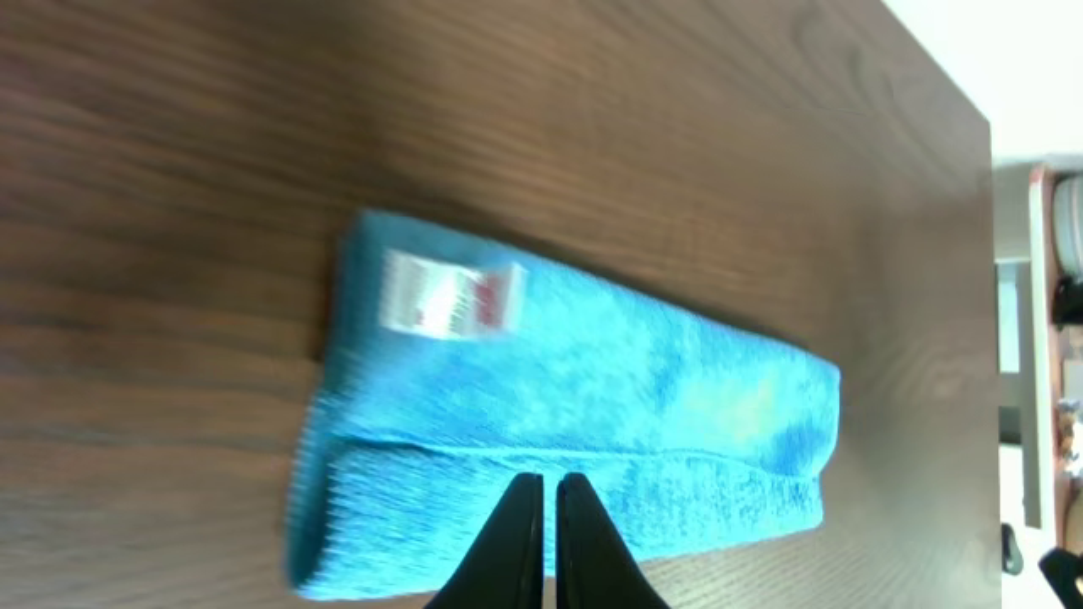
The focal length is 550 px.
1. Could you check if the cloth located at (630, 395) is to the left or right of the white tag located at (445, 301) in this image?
Right
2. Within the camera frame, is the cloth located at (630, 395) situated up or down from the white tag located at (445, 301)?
Down
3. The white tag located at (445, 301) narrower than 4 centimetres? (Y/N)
Y
